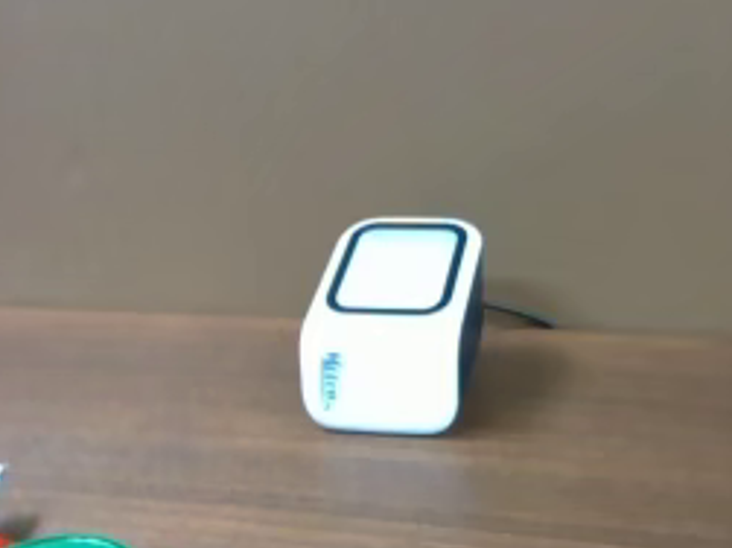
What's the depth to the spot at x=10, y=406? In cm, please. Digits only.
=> 60.5
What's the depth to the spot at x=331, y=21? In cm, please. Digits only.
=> 60.9
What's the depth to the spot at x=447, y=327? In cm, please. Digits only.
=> 50.4
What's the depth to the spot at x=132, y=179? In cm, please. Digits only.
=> 69.8
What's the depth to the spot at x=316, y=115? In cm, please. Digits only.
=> 63.4
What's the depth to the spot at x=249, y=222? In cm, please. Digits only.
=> 67.9
